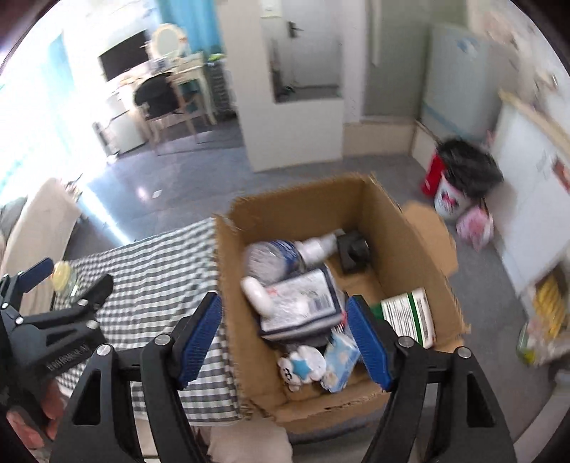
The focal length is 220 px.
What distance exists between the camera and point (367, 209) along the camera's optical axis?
1.135 ft

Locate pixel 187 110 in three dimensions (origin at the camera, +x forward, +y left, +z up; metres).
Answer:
(2.152, 1.177, 1.570)

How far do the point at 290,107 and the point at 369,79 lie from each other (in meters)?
0.515

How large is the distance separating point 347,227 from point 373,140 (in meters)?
1.204

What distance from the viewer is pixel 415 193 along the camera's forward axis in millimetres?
1127

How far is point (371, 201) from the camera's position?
1.076ft

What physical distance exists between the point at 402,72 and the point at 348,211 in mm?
1240

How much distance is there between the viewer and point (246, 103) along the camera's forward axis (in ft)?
3.228

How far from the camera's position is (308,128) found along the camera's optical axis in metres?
1.156

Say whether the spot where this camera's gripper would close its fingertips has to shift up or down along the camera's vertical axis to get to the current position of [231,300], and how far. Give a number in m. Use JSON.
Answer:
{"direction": "down", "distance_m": 0.031}

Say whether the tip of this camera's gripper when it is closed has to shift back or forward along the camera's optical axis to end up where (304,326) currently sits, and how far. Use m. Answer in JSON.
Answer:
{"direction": "forward", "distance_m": 0.133}

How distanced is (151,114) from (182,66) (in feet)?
2.447

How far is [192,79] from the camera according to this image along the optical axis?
156.5cm

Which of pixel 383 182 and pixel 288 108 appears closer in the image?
pixel 288 108

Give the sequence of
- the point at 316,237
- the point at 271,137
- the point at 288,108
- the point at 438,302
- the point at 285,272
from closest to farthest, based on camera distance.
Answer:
the point at 438,302
the point at 285,272
the point at 316,237
the point at 288,108
the point at 271,137

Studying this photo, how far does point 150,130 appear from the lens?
6.677 ft

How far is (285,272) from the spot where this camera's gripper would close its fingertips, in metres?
0.187

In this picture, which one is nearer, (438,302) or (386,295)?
(438,302)

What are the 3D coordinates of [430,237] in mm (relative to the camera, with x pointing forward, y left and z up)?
(226, -179, 2)

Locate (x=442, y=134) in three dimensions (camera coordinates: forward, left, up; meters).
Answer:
(0.948, -0.947, 0.627)

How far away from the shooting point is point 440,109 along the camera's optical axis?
0.883 metres

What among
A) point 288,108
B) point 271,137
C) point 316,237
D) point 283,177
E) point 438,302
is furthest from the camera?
point 283,177

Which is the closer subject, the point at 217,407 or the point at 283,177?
the point at 217,407

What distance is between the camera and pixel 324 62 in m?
2.247

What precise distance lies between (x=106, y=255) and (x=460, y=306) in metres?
1.276

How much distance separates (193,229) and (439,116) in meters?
1.416

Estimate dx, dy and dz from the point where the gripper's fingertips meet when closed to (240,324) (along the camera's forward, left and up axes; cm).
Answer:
(9.6, 4.9, -5.8)
